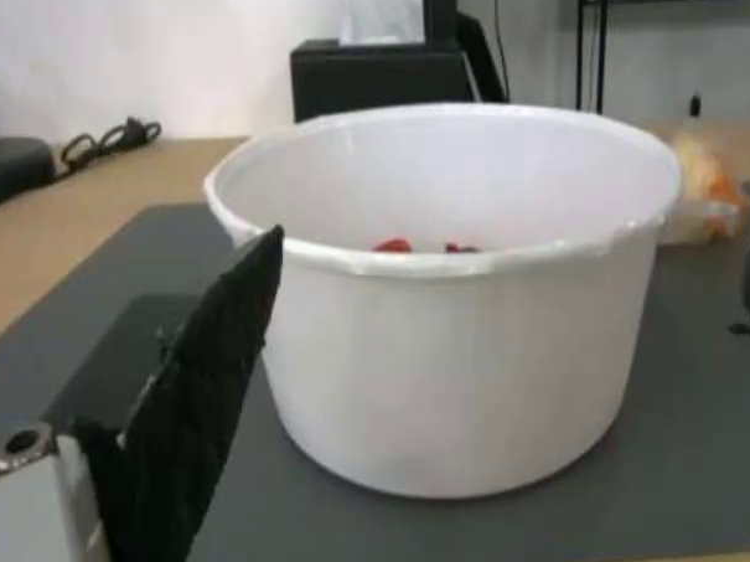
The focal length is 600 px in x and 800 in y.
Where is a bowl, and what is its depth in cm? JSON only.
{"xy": [445, 290], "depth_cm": 21.6}
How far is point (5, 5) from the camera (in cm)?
75.6
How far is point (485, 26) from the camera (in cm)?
281.3
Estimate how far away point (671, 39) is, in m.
2.95
